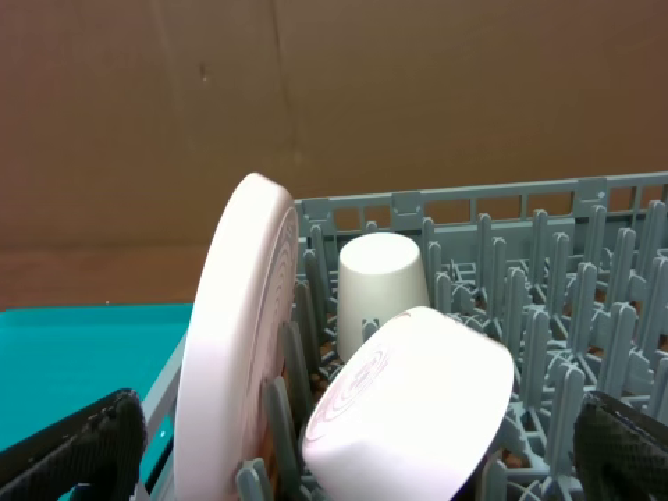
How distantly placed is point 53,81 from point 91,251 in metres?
0.246

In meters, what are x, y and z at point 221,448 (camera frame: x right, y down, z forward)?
(-0.044, 0.078, 0.180)

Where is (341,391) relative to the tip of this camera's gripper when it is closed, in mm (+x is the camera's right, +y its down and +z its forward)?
(-1, 32, 117)

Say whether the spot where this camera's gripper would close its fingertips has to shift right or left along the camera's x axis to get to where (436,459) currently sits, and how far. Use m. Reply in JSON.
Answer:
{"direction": "right", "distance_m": 0.035}

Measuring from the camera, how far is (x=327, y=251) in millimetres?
495

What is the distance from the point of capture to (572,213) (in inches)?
17.63

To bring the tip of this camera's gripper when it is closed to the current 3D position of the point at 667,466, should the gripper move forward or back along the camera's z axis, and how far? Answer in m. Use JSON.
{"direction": "back", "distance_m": 0.030}

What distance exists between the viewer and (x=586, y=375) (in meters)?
0.323

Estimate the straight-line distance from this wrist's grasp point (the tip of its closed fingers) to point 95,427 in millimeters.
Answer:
49

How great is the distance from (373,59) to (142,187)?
0.369 m

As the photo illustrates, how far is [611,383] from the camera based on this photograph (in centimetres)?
28.7

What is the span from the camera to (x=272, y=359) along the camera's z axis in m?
0.243

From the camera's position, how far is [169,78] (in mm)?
578

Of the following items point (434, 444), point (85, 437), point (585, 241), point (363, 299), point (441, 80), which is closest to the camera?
point (85, 437)

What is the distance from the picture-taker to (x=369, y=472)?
0.611 ft

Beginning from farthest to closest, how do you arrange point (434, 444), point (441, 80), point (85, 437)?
point (441, 80) → point (434, 444) → point (85, 437)

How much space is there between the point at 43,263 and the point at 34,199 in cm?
9.9

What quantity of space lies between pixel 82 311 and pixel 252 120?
0.299 m

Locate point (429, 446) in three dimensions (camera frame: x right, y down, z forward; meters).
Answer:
(0.038, 0.078, 0.178)

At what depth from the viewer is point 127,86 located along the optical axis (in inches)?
23.30

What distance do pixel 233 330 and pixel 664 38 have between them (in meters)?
0.565

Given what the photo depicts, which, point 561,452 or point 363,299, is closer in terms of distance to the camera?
point 561,452

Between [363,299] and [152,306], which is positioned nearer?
[363,299]

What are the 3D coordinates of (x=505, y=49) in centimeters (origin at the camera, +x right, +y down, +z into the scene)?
(19.6, -22.9, 50.2)

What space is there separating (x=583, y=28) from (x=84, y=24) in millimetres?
589

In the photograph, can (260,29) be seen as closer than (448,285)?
No

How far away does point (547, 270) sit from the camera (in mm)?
445
